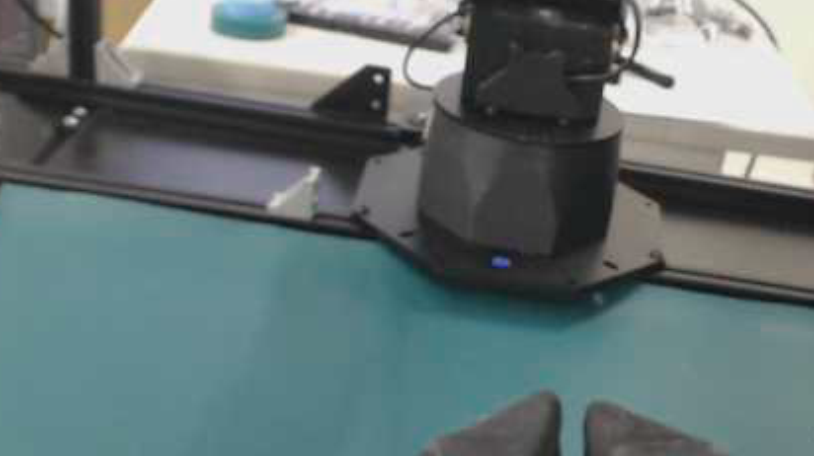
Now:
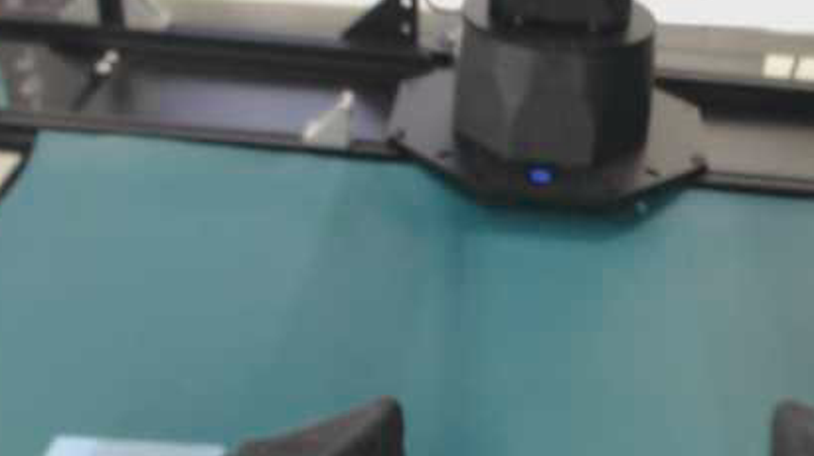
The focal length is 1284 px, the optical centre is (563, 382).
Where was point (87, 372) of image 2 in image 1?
[34, 433]
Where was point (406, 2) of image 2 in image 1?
[378, 79]
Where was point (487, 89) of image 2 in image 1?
[453, 174]
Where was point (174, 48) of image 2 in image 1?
[143, 107]
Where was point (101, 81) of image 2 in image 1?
[68, 135]
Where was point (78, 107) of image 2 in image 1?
[42, 160]
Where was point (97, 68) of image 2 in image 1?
[65, 121]
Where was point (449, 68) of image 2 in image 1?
[417, 148]
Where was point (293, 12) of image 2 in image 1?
[263, 76]
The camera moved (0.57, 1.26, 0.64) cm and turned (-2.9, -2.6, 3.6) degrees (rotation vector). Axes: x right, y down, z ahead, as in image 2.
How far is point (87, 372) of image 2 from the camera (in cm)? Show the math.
Same point in image 1: (34, 433)
Lens distortion: small
With the camera's turn undone = (34, 433) rotated by (2.9, 2.6, -3.6) degrees = (104, 398)
Disparity in y = 398 - 372 = 26 px
Pixels from centre = 398 - 382 = 16 px
Depth = (focal length * move down - pixels from centre * move ahead) / disparity = (1284 * 1.26 - 16 * 0.64) / 26 = (1617.84 - 10.24) / 26 = 1607.6 / 26 = 61.8 cm
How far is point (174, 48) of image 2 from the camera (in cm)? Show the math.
Same point in image 1: (143, 107)
Lens distortion: small
With the camera's turn undone = (143, 107) rotated by (2.9, 2.6, -3.6) degrees = (184, 68)
Disparity in y = 68 - 48 = 20 px
Pixels from centre = 68 - 382 = -314 px
Depth = (focal length * move down - pixels from centre * move ahead) / disparity = (1284 * 1.26 - (-314) * 0.64) / 20 = (1617.84 - (-200.96)) / 20 = 1818.8 / 20 = 90.9 cm
